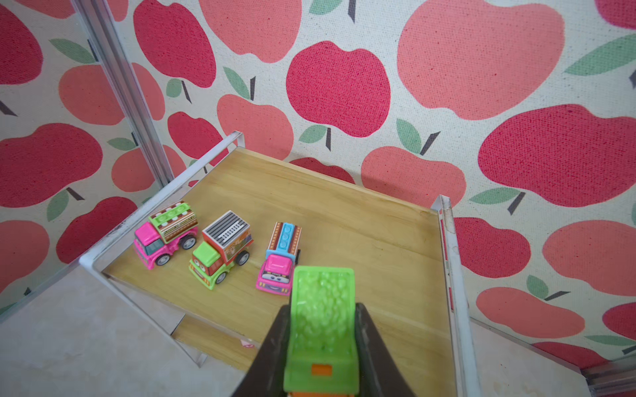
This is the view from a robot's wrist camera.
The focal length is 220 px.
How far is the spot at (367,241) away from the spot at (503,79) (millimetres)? approx 276 mm
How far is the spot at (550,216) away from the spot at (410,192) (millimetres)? approx 221 mm
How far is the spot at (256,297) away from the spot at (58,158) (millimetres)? approx 588 mm
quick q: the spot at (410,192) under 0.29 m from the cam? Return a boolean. False
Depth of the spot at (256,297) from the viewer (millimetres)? The depth is 187 mm.
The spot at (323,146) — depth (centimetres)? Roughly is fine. It's about 46 cm away.
